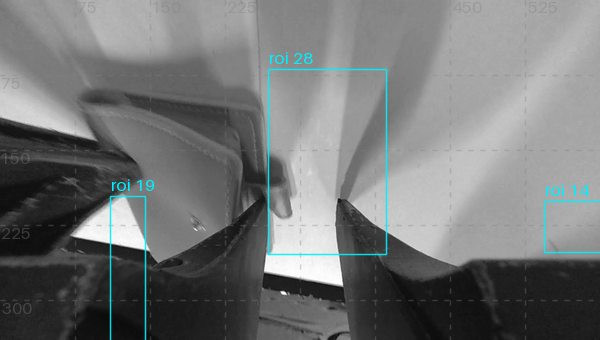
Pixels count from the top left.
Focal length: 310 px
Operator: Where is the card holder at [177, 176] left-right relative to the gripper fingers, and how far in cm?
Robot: 5.2 centimetres left to line up with the card holder at [177, 176].
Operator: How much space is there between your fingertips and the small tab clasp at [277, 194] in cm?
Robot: 1.8 centimetres.
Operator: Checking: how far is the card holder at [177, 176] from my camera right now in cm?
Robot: Maybe 12.7 centimetres.
